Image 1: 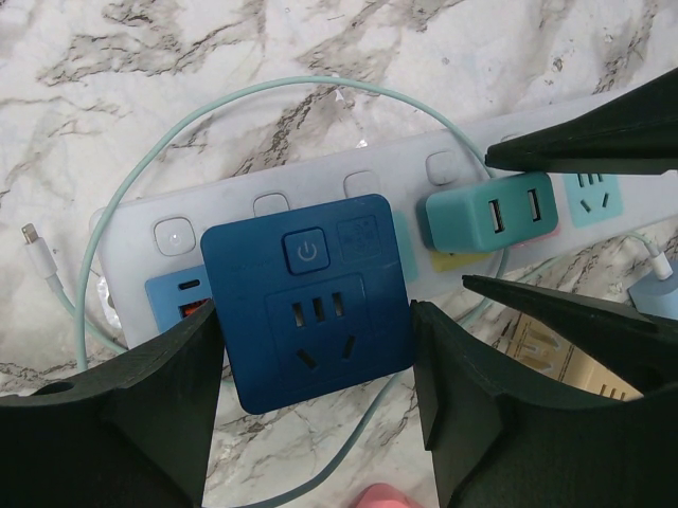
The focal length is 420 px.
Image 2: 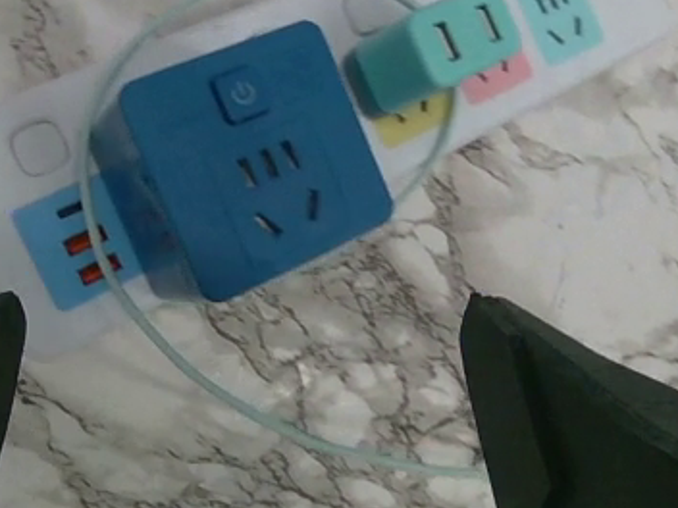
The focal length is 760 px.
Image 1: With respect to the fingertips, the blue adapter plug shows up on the right side of the frame.
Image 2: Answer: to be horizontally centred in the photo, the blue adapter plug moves right.
